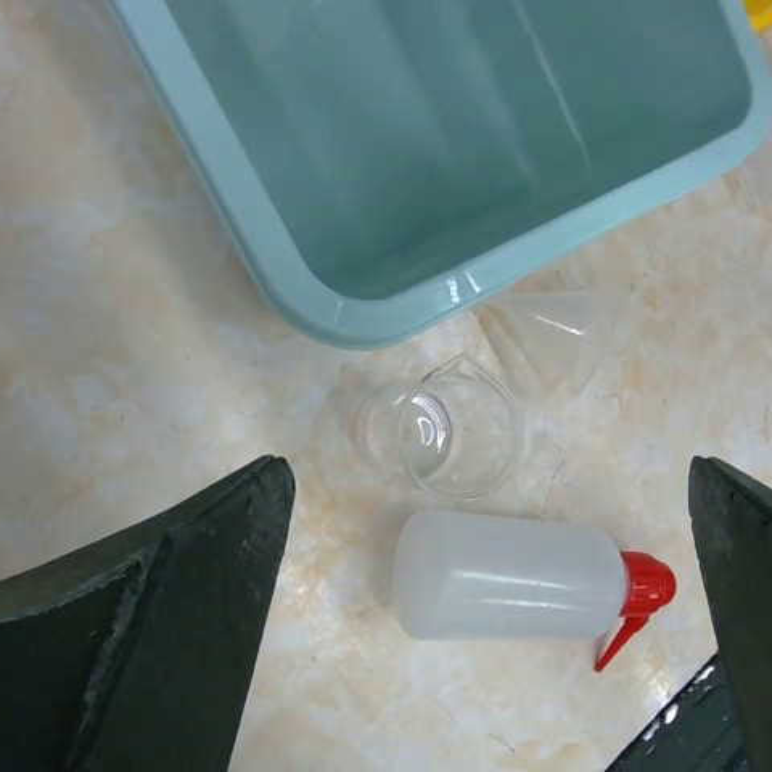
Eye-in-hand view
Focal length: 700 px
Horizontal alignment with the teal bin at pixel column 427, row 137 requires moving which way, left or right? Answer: Left.
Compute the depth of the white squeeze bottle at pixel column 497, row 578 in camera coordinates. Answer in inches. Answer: 12.4 in.
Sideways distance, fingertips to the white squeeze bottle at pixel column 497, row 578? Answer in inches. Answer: 0.2 in to the right.
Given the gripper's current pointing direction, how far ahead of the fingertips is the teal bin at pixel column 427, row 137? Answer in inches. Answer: 9.9 in.
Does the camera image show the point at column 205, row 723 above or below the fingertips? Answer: Below.
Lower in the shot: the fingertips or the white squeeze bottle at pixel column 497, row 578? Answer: The white squeeze bottle at pixel column 497, row 578.
